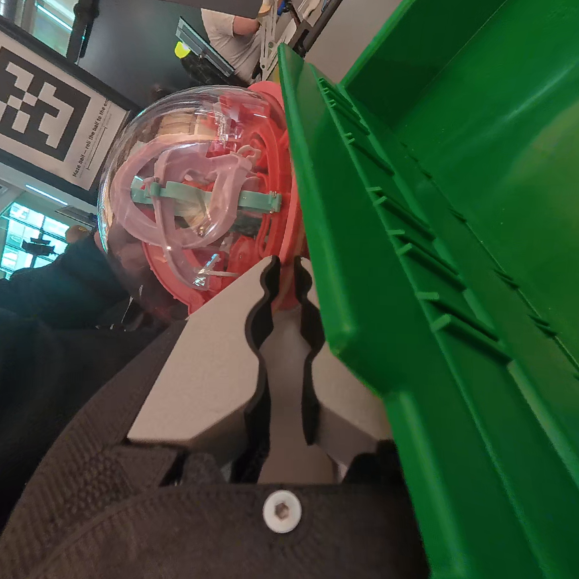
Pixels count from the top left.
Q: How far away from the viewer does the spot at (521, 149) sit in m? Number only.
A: 0.153
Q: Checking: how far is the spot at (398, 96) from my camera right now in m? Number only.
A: 0.237
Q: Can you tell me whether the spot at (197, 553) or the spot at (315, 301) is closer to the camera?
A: spot at (197, 553)
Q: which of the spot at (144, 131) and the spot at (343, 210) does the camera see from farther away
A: spot at (144, 131)
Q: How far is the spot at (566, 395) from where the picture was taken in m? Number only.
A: 0.081
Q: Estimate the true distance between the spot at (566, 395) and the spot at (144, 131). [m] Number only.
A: 0.204
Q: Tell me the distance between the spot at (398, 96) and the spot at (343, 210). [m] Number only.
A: 0.211
